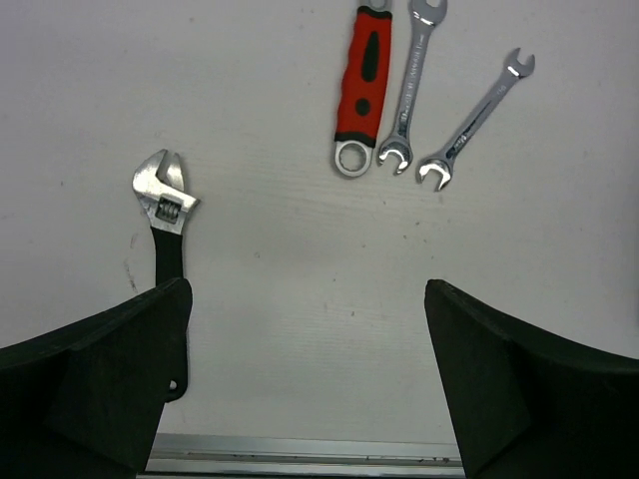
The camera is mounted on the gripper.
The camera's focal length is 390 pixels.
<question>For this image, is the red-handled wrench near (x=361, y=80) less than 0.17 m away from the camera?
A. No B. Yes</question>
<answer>A</answer>
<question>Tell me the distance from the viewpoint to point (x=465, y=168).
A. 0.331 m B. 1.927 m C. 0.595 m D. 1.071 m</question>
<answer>A</answer>
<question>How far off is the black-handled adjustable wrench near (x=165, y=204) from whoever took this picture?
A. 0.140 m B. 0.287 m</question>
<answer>B</answer>
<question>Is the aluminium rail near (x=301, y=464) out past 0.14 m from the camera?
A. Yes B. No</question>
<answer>A</answer>
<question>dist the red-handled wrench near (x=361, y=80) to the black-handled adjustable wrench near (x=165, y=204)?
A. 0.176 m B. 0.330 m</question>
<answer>A</answer>
